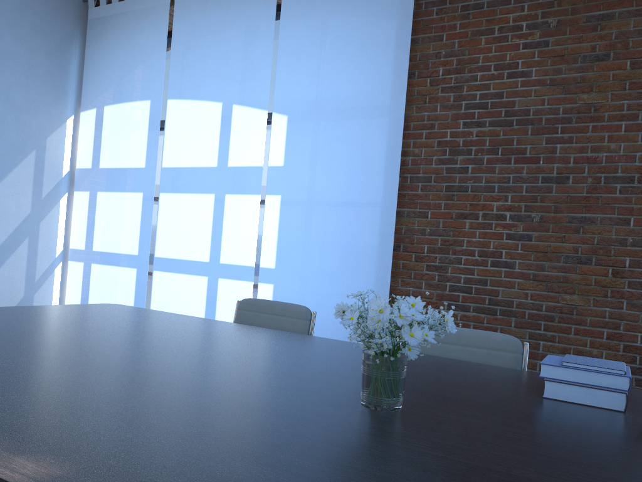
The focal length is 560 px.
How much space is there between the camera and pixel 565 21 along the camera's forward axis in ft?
12.2

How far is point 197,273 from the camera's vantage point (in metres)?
5.13

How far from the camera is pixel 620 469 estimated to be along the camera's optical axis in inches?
43.6

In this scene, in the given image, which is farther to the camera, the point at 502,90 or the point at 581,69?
the point at 502,90

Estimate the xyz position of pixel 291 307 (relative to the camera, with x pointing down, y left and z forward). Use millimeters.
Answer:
(240, 163, 3033)

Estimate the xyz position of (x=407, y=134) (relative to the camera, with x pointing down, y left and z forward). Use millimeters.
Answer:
(-980, -663, 4240)

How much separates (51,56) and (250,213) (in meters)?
2.95

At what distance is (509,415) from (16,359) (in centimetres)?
141

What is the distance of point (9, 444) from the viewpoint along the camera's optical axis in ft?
3.19

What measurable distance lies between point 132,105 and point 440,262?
3561 millimetres

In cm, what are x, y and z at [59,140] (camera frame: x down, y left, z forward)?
(-131, 280, 595)

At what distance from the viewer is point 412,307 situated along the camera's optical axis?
4.59 ft

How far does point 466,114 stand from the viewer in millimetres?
4024

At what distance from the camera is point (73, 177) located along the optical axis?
6.12 meters

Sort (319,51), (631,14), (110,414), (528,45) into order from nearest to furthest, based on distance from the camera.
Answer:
(110,414) → (631,14) → (528,45) → (319,51)

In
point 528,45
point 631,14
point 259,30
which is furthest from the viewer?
point 259,30

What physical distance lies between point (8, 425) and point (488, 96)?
12.2 ft

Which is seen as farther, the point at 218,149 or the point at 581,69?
the point at 218,149

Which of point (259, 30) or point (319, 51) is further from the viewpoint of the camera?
point (259, 30)

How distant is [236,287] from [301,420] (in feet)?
12.2

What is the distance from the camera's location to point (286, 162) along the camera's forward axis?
469cm

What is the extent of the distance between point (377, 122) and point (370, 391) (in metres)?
3.22

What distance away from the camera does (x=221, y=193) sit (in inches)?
198
